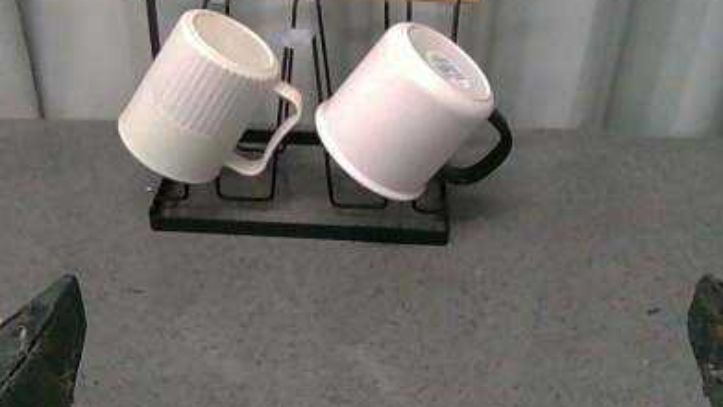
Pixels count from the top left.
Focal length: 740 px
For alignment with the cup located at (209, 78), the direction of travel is left.
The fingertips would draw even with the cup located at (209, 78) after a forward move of 34.7 centimeters.
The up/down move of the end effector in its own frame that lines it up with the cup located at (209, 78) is 13.8 centimeters down.
